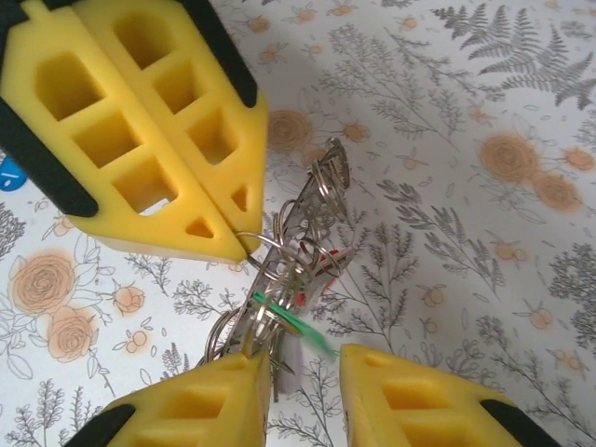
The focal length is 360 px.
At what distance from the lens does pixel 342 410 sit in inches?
8.22

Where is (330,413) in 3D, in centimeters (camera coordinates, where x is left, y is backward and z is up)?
(-1.7, -20.8, -11.0)

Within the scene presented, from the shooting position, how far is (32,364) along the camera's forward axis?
213mm

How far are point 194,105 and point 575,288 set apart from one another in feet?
0.888

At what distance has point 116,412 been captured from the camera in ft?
0.204

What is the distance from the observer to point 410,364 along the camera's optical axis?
7.7 cm

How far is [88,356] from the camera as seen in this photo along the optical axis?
0.216 m

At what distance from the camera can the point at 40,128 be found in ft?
0.215

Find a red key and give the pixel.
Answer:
(325,264)

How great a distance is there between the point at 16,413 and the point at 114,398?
0.175ft

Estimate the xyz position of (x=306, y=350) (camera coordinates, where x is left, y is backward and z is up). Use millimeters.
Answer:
(-4, -221, -77)

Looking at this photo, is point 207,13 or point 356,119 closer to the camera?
point 207,13

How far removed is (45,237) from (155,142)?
222mm

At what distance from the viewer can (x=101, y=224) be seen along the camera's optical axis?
0.072 metres

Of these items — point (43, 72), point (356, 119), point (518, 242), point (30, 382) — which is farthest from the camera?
point (356, 119)

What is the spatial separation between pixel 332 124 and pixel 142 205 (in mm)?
219

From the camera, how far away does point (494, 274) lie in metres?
0.242

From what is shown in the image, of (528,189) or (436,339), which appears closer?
(436,339)
